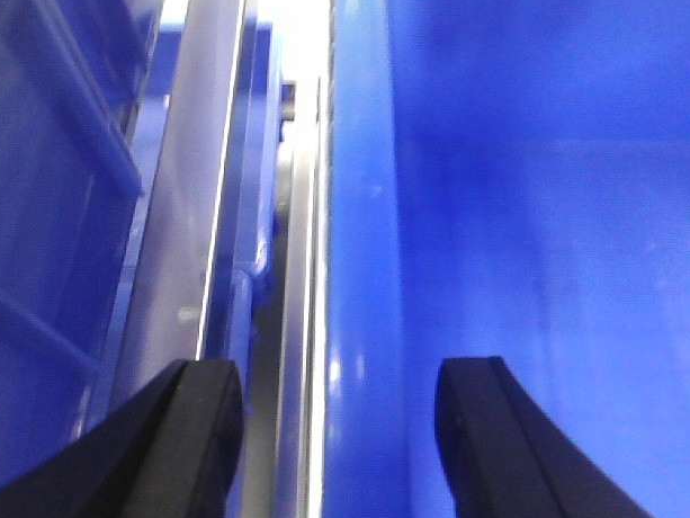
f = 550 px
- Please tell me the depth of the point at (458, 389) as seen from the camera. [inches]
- That's 3.9 in.
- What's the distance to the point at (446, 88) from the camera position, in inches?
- 11.4 in from the camera.
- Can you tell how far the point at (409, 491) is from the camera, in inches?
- 5.0 in.
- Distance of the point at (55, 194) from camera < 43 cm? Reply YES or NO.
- YES
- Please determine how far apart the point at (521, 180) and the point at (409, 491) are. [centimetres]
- I'd say 23.8 cm.
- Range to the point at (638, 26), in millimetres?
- About 251 mm from the camera.
